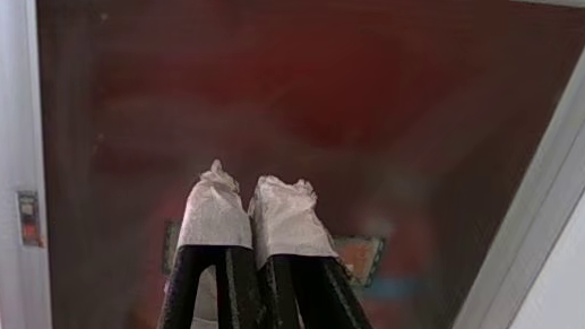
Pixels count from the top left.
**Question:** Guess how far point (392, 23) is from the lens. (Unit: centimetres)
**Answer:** 75.2

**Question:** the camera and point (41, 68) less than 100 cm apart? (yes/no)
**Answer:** Yes.

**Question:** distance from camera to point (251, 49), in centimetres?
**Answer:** 75.3

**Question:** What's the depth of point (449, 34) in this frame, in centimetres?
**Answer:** 76.6

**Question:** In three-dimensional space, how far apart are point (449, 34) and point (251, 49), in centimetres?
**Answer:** 19.7

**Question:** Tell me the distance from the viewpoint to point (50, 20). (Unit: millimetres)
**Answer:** 717

